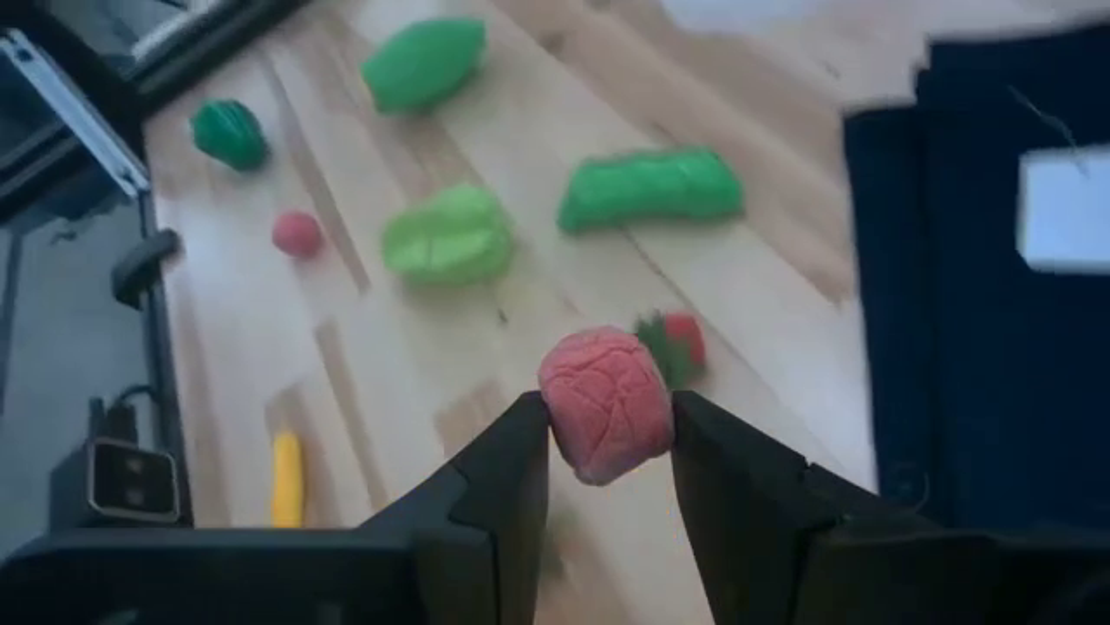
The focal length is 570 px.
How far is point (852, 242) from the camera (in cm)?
24.8
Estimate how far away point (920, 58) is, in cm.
28.1
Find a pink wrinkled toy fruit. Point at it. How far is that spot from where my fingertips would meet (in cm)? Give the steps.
Where the fingertips would meet: pixel (612, 412), depth ≈ 10.9 cm
Pink wrinkled toy fruit: pixel (604, 405), depth ≈ 9.6 cm
Ahead = object depth - fingertip depth = 9.6 - 10.9 = -1.3 cm
Right of the fingertips ≈ -0.3 cm
Down from the fingertips ≈ -0.3 cm
Total distance = √(ahead² + right² + down²) = √((-1.3)² + (-0.3)² + (-0.3)²) = 1.4 cm
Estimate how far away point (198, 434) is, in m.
0.326
